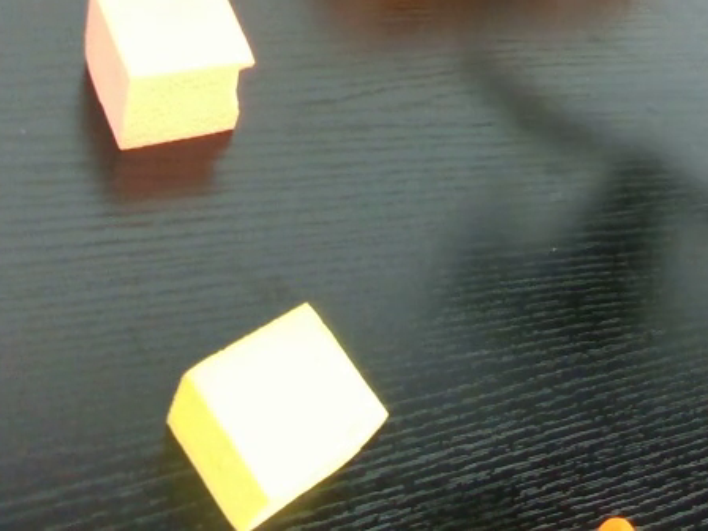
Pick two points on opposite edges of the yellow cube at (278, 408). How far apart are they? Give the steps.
True size ~ 4.7 cm
Edge pixels: (195, 467), (348, 360)
Apparent size = sqrt((348 - 195)**2 + (467 - 360)**2) = 187 px
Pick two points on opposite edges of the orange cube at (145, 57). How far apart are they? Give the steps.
True size ~ 5.2 cm
Edge pixels: (89, 68), (246, 40)
Apparent size = sqrt((246 - 89)**2 + (68 - 40)**2) = 159 px
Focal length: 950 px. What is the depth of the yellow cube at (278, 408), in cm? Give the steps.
Depth = focal length * true size / apparent size = 950 * 4.7 / 187 = 23.9 cm
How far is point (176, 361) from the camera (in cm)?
26.7
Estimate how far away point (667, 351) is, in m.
0.330
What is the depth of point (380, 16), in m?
0.371
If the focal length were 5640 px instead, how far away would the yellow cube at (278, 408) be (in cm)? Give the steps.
Depth = focal length * true size / apparent size = 5640 * 4.7 / 187 = 141.8 cm
